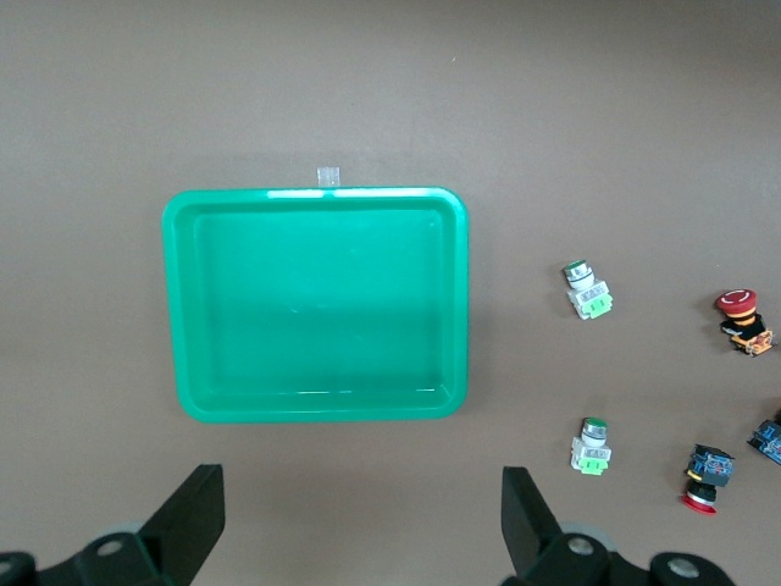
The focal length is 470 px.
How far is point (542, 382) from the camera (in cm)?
57.9
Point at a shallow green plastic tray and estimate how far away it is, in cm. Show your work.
Pixel: (319, 299)
Edge pixels: (170, 307), (466, 302)
Size in the image = √((466 − 170)² + (307 − 302)²) = 296 px
Real size ≈ 33.0 cm
Distance from the camera = focal length × real size / size in the image = 470 × 33.0 / 296 = 52.4 cm
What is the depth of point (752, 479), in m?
0.607
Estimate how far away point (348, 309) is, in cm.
55.8
